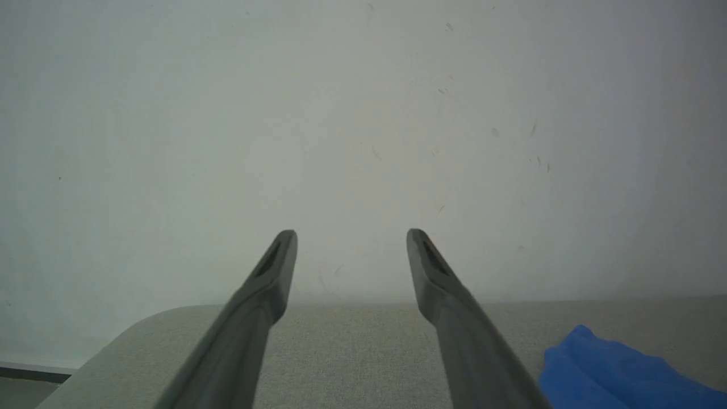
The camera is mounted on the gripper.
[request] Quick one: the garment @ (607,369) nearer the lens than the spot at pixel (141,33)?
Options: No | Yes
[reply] Yes
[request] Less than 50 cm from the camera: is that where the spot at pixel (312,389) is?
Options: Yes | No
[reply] Yes
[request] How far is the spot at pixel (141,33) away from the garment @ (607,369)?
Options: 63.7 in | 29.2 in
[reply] 29.2 in
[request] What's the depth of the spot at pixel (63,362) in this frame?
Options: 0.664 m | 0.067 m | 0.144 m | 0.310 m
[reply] 0.664 m
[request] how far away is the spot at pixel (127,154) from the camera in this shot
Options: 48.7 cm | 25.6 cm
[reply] 48.7 cm
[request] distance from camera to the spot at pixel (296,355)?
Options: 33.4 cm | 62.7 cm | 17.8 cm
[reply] 33.4 cm
